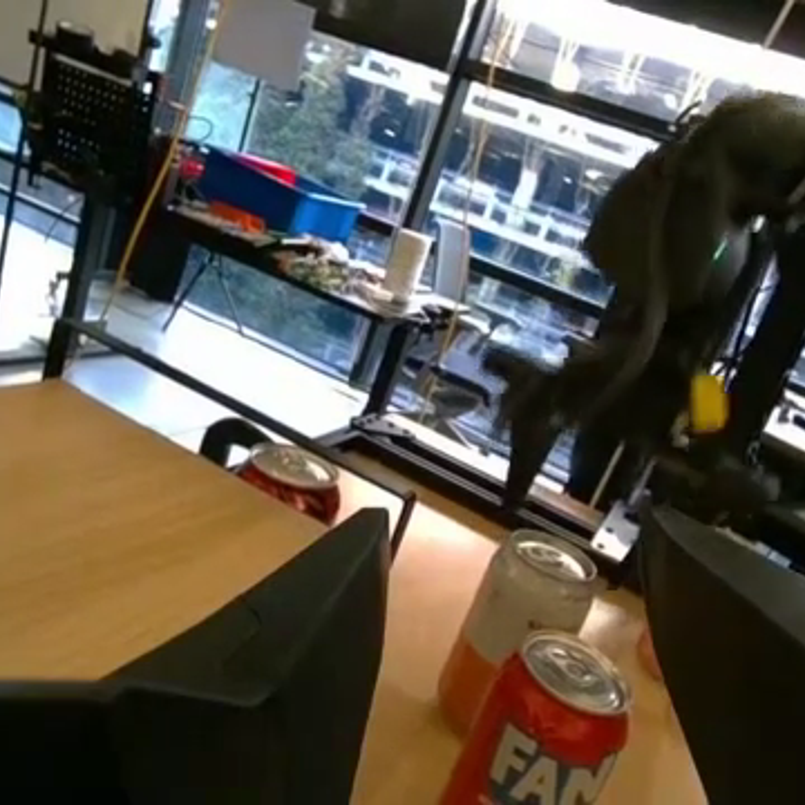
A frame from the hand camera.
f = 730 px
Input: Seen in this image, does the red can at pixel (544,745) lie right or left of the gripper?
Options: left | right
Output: right
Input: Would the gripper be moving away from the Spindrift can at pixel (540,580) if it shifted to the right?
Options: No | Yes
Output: No
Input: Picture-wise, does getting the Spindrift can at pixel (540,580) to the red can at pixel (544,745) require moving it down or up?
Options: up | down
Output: down
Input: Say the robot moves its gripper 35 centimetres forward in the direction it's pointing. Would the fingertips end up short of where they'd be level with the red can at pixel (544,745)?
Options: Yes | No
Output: No
